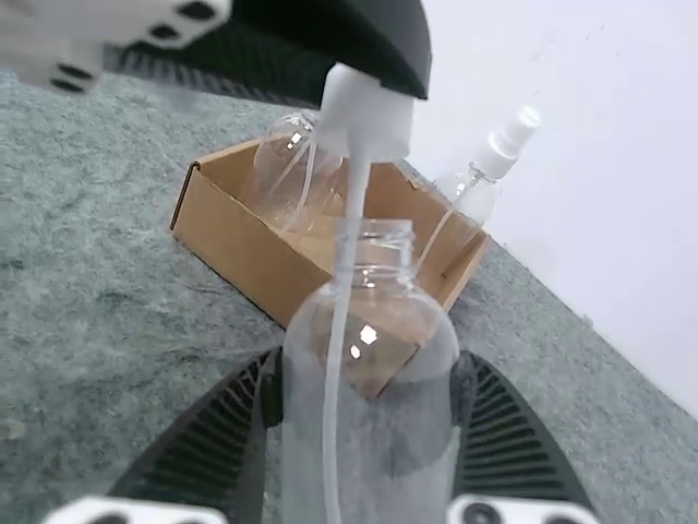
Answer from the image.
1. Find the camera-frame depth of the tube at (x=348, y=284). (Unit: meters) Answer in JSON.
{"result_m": 0.123}
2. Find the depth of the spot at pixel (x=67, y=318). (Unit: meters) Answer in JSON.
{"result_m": 0.211}
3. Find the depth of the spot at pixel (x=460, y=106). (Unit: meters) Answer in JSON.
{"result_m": 0.453}
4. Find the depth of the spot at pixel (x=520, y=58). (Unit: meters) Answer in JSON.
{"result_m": 0.414}
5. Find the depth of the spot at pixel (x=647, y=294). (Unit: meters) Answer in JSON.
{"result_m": 0.408}
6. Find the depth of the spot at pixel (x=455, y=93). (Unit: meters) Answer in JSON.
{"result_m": 0.453}
